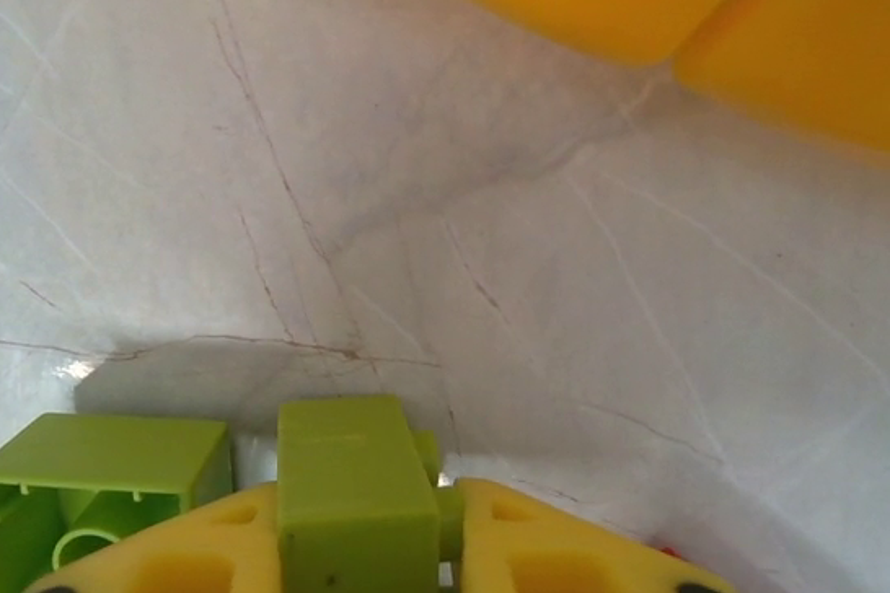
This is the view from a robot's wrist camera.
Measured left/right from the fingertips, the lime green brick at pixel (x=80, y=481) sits 1.6 in left.
